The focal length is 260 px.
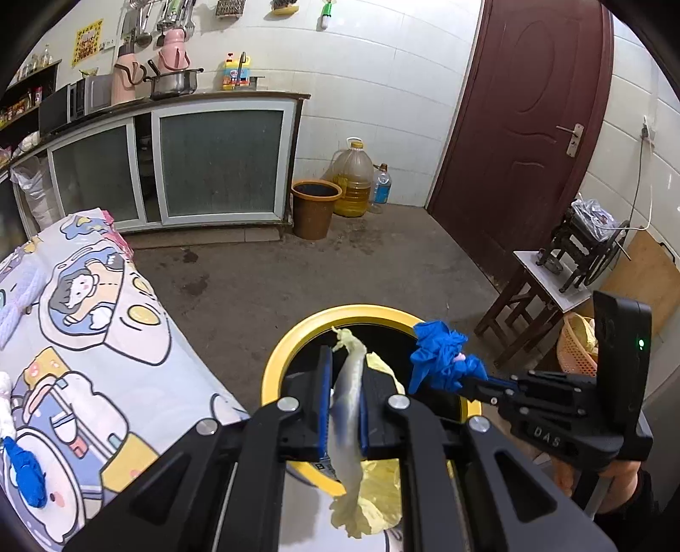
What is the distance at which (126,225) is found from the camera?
96.1cm

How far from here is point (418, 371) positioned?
0.660ft

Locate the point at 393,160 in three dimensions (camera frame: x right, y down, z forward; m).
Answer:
(0.383, -0.925, 1.688)

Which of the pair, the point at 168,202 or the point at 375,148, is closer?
the point at 168,202

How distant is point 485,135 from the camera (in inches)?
50.30

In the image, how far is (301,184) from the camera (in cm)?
134.0

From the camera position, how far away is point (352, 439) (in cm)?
8.8

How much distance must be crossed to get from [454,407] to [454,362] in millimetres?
148

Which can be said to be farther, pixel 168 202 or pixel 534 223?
pixel 534 223

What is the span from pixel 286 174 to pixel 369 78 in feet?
3.060

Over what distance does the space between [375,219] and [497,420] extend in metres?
1.390

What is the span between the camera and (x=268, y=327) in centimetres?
92.0

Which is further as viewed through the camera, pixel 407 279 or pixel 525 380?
pixel 407 279

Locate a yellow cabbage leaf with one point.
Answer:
[361,488]

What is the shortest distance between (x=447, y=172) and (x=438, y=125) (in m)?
0.367

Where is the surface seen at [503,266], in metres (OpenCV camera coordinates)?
(0.964, -0.136, 1.322)

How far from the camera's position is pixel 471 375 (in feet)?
0.605

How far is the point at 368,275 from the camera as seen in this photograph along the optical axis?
4.071 ft

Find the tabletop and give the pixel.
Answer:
[106, 340]
